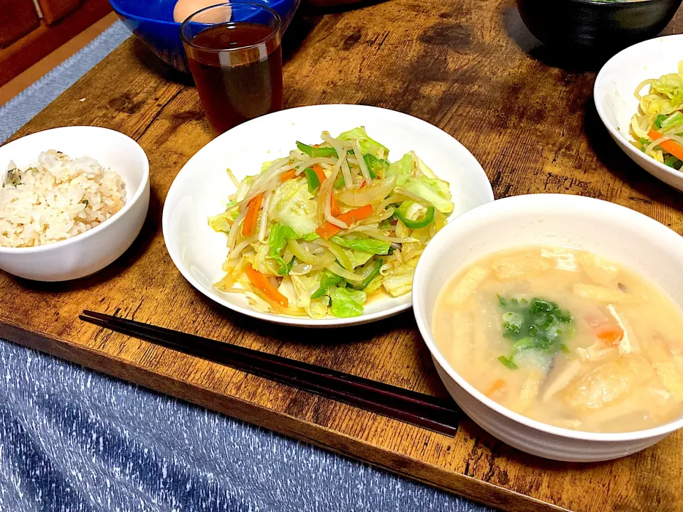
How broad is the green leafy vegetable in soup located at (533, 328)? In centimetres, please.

The width of the green leafy vegetable in soup located at (533, 328) is 3.5cm.

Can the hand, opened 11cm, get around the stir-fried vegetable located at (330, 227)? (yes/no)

No

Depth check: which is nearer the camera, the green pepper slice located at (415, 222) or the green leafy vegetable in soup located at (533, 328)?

Of the green pepper slice located at (415, 222) and the green leafy vegetable in soup located at (533, 328), the one in front from the camera's view is the green leafy vegetable in soup.

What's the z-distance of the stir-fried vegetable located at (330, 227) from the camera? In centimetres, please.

The stir-fried vegetable located at (330, 227) lies at roughly 49.8cm from the camera.

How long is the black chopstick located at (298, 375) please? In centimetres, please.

The length of the black chopstick located at (298, 375) is about 21.5cm.

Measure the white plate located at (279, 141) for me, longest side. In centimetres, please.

In real life, the white plate located at (279, 141) is about 20.5cm long.

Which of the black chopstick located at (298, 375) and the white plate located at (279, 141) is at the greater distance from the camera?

Comparing the white plate located at (279, 141) and the black chopstick located at (298, 375), the more distant object is the white plate.

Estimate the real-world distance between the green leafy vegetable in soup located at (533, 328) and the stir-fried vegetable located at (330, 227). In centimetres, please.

A straight line from the green leafy vegetable in soup located at (533, 328) to the stir-fried vegetable located at (330, 227) would be 14.1cm long.

